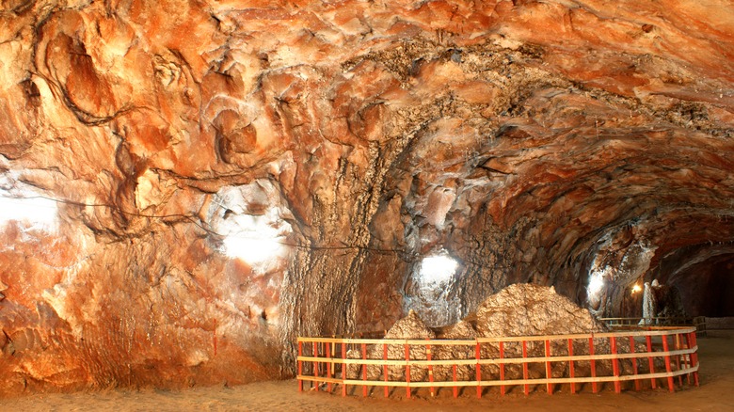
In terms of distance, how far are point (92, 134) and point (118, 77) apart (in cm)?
101

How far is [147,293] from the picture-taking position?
394 inches

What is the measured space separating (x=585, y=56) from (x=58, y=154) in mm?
8568

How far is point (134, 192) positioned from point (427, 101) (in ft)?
19.0

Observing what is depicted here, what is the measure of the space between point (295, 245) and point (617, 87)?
6.70 m

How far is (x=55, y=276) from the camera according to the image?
9.24 m

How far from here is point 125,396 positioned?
29.8ft

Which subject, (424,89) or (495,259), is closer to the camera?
(424,89)

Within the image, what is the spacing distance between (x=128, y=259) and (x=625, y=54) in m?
8.64

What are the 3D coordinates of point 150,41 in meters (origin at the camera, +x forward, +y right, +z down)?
(9.26, -3.41, -2.58)

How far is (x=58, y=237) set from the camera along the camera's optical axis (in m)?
9.27

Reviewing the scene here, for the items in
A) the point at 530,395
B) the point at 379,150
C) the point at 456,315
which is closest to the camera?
the point at 530,395

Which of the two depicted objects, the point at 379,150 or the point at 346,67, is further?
the point at 379,150

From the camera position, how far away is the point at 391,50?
1005 centimetres

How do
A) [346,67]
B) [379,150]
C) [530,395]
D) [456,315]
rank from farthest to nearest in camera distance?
[456,315] → [379,150] → [346,67] → [530,395]

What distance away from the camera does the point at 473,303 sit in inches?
708

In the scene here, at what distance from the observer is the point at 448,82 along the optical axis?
1105 centimetres

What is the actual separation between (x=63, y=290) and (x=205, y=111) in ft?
12.3

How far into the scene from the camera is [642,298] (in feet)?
101

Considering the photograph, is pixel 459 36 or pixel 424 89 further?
pixel 424 89

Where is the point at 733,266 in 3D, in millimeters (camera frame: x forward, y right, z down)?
(33250, 20712, 3430)

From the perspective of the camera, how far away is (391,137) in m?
12.5

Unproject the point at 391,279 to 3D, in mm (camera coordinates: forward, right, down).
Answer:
(15047, 638, 1889)
